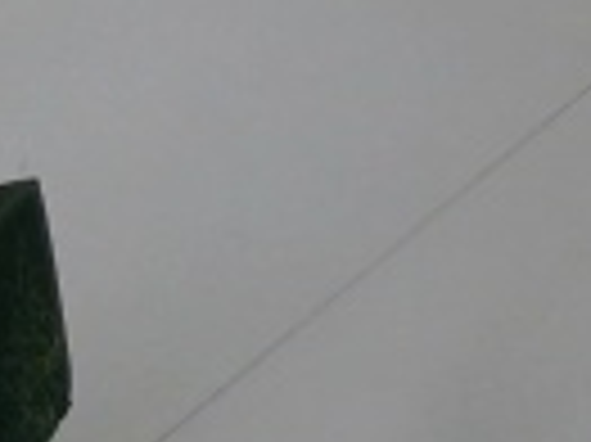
<question>So how far away from us is the surface at (x=426, y=263) in this picture?</question>
<answer>22.9 cm</answer>
<question>Tell me how far it is between the surface at (x=390, y=169) and the surface at (x=218, y=119).</question>
<answer>4.8 cm</answer>
<question>what depth is the surface at (x=408, y=78) at</question>
<answer>27.8 cm</answer>
<question>Check whether the distance from the camera to the surface at (x=390, y=169) is below 48 cm.</question>
<answer>yep</answer>
<question>Taking 50 cm as the threshold, is the surface at (x=128, y=146) beyond it from the camera?</question>
<answer>nope</answer>
<question>Camera-to-surface at (x=218, y=119) range?</question>
<answer>26.6 cm</answer>
<question>Depth reading at the surface at (x=340, y=241)?</question>
<answer>23.4 cm</answer>
<question>Give me the depth of the surface at (x=232, y=191).</question>
<answer>24.7 cm</answer>
